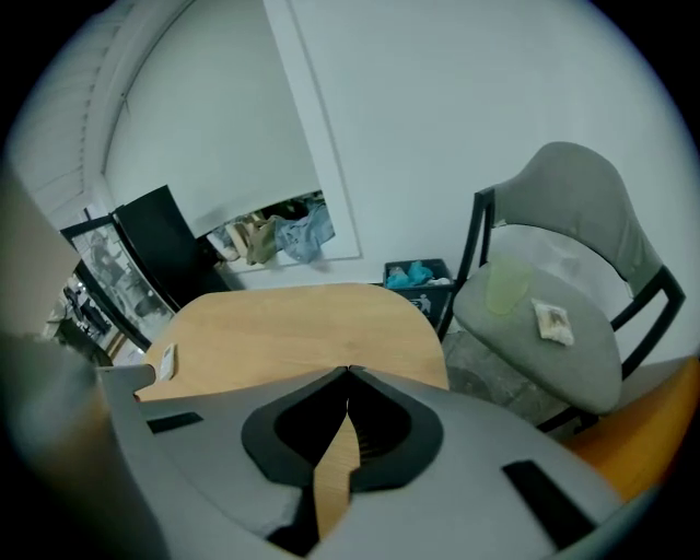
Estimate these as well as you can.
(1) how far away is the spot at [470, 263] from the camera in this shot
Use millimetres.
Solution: 354 mm
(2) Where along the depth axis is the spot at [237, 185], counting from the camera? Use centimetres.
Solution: 86.6 cm
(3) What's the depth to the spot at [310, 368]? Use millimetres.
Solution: 265 mm
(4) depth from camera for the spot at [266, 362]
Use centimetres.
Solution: 28.9 cm
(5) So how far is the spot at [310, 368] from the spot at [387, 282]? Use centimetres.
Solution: 47.0 cm
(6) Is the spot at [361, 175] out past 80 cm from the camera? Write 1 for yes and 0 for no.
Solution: 0
